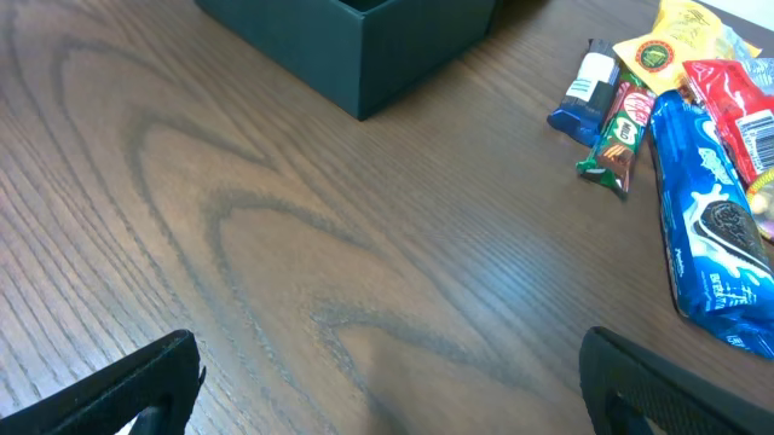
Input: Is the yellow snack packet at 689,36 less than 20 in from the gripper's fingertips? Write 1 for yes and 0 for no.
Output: 1
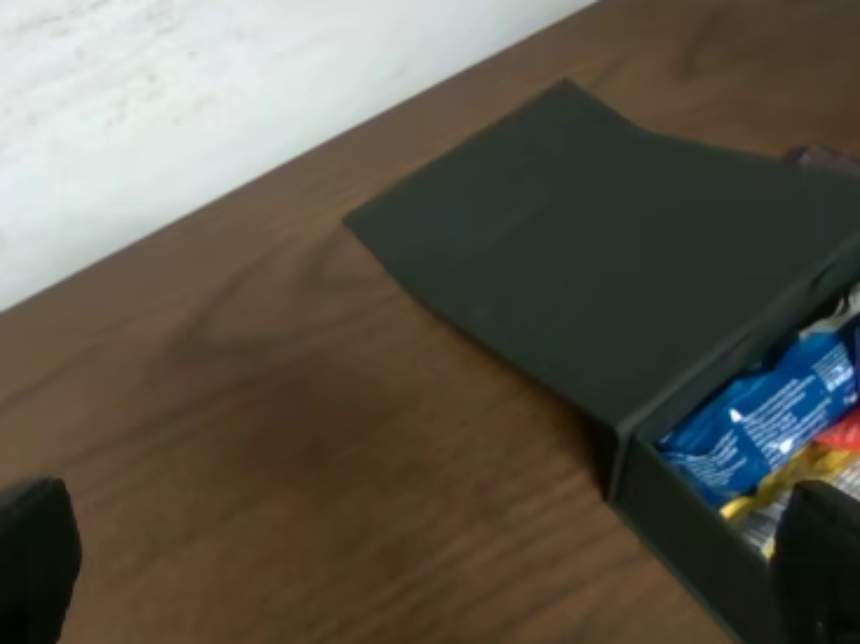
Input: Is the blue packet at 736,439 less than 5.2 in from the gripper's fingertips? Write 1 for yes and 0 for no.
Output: 0
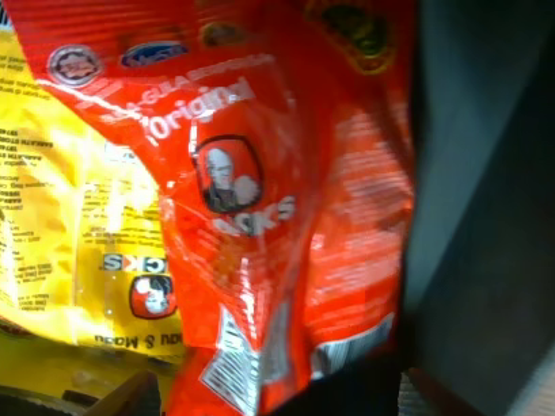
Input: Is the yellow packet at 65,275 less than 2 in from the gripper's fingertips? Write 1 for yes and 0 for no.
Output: 0
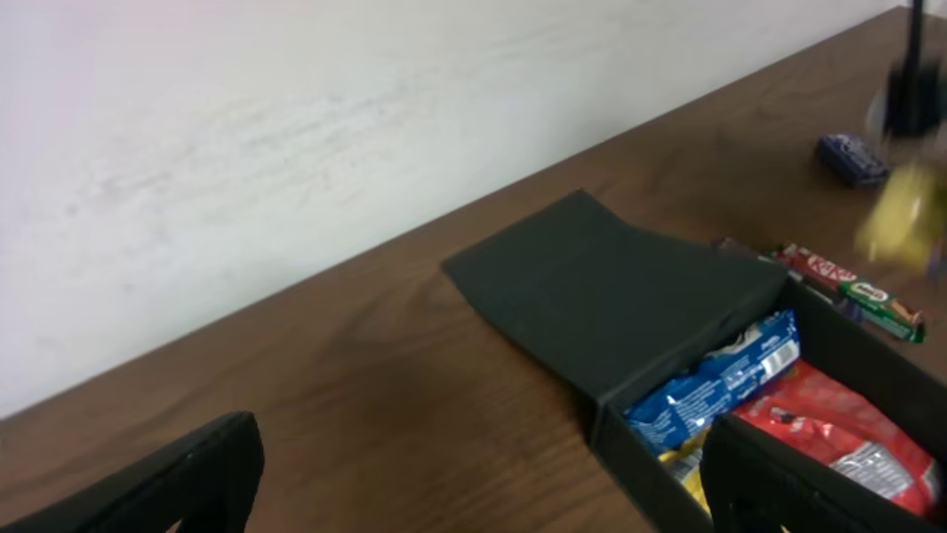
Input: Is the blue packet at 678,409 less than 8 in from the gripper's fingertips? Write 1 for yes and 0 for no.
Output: 0
